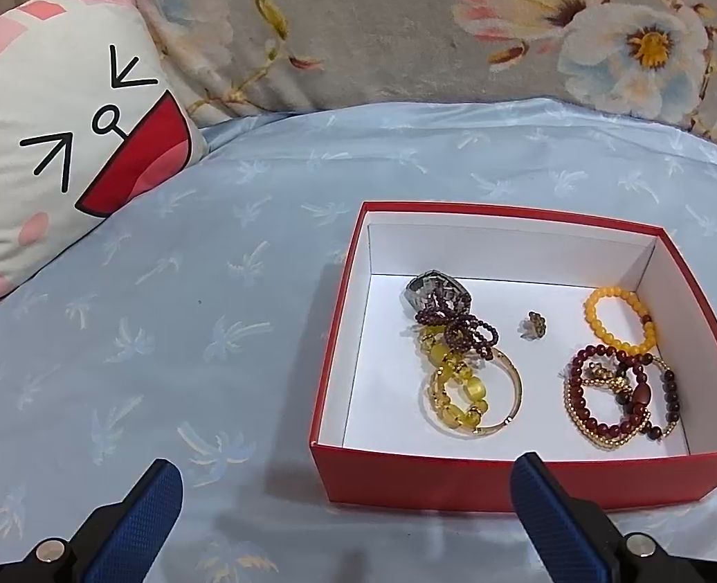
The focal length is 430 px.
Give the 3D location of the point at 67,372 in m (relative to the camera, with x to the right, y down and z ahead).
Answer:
(-0.232, 0.059, 0.278)

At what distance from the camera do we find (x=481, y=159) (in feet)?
1.458

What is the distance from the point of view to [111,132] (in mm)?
409

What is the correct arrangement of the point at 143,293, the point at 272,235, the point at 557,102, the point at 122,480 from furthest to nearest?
the point at 557,102 > the point at 272,235 > the point at 143,293 > the point at 122,480

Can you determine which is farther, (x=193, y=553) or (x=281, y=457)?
(x=281, y=457)

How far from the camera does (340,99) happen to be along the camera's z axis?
548mm

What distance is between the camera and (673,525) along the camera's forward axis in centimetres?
16.6

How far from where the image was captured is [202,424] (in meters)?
0.242

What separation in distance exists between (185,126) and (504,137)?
16.00 inches

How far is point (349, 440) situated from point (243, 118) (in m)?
0.505

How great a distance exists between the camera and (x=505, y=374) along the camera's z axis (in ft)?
0.844

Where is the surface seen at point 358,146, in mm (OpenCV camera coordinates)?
(1, -170, 479)

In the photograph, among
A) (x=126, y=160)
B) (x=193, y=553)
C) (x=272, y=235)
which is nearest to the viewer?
(x=193, y=553)

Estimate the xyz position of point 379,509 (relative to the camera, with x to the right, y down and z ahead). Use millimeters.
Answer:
(12, 111, 198)

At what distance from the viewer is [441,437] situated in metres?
0.228

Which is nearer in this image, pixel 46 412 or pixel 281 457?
pixel 281 457

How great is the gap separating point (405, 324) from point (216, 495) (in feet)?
0.546

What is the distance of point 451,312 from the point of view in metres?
0.269

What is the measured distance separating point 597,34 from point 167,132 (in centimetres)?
56.0

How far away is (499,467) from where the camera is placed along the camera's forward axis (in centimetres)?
15.4

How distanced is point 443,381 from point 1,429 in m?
0.340

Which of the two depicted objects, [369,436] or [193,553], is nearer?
[193,553]

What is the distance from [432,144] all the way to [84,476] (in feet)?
1.524
